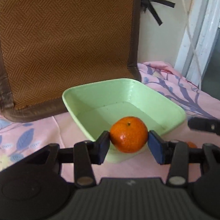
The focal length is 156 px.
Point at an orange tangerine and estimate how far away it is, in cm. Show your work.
Position in the image: (129, 134)
Edges: (114, 145), (144, 124)
Span in pixels = sqrt((144 - 114)^2 + (145 - 124)^2) = 37 px
Real span: about 3.5 cm
Depth = focal length * real span / span in pixels = 156 * 3.5 / 37 = 14.8 cm
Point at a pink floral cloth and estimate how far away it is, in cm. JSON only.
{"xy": [12, 142], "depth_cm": 18.9}
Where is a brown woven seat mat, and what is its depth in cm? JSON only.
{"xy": [60, 34], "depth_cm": 28.1}
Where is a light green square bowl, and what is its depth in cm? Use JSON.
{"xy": [94, 96], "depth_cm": 30.0}
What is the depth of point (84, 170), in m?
0.067
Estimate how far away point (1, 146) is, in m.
0.173
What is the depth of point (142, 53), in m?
0.479
